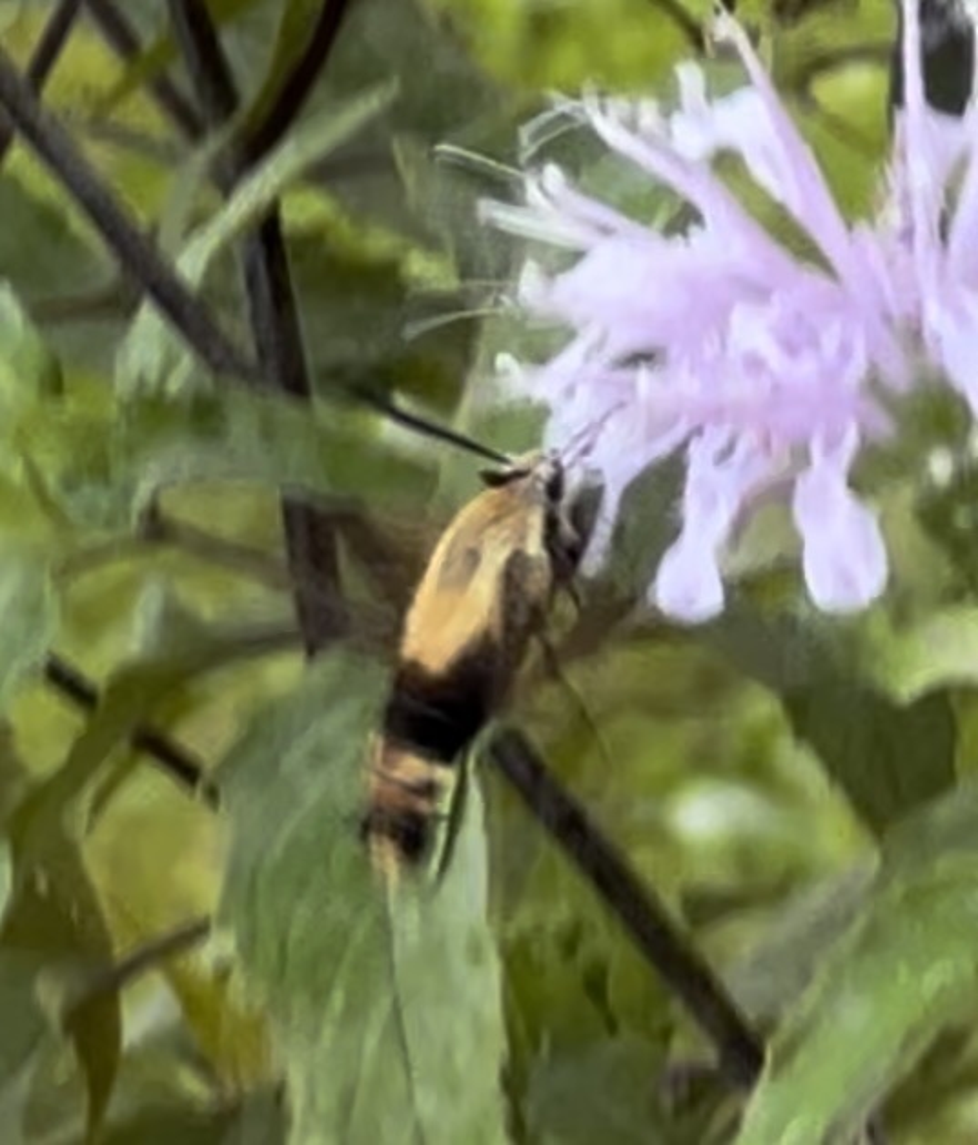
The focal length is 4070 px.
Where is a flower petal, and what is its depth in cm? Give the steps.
Position in the image: (838, 537)
Edges: (818, 455), (855, 610)
Size in the image = sqrt((855 - 818)^2 + (610 - 455)^2) = 159 px
Physical size ≈ 1.1 cm
Distance from the camera = focal length * physical size / size in the image = 4070 * 1.1 / 159 = 28.2 cm
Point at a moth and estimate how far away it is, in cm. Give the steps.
Position in the image: (468, 643)
Edges: (374, 861), (549, 454)
Size in the image = sqrt((549 - 374)^2 + (861 - 454)^2) = 443 px
Physical size ≈ 3.4 cm
Distance from the camera = focal length * physical size / size in the image = 4070 * 3.4 / 443 = 31.2 cm
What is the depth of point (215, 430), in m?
0.327
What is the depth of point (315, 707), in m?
0.320
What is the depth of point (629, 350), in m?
0.302
